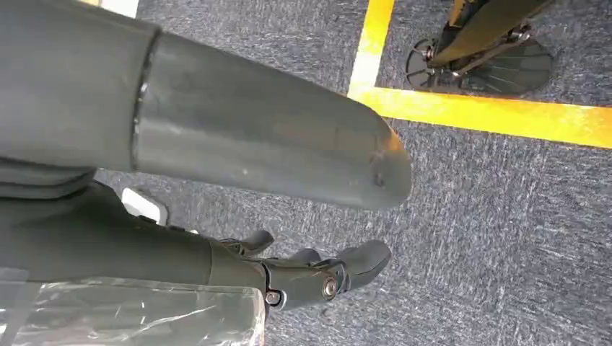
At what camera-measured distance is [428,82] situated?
1.814ft

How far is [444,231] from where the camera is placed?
0.538 meters

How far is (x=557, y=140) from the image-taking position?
0.457 metres

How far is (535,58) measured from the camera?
46.4cm

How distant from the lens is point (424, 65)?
550 mm

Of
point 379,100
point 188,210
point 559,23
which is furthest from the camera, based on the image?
point 188,210

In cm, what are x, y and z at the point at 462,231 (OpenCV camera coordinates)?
(26.2, 9.4, 52.3)

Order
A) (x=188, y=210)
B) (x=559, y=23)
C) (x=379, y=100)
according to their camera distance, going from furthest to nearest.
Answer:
(x=188, y=210) → (x=379, y=100) → (x=559, y=23)

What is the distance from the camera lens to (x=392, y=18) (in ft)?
1.971

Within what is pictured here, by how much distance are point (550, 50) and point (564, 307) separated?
14.93 inches

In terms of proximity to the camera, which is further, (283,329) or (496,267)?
(283,329)

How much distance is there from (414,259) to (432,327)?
0.390 ft

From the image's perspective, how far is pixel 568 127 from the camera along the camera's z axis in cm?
45.1

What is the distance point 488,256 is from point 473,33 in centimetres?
34.8

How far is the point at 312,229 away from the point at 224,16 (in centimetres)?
63.3

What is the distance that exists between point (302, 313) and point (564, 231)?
1.675ft

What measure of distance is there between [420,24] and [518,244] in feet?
1.356

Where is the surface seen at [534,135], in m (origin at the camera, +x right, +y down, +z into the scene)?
(0.348, -0.060, 0.473)

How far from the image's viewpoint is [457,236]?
0.526 metres

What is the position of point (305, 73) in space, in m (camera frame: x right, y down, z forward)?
(-0.002, -0.234, 0.713)

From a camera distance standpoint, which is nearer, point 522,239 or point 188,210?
point 522,239

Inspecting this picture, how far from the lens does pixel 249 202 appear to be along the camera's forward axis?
789 mm
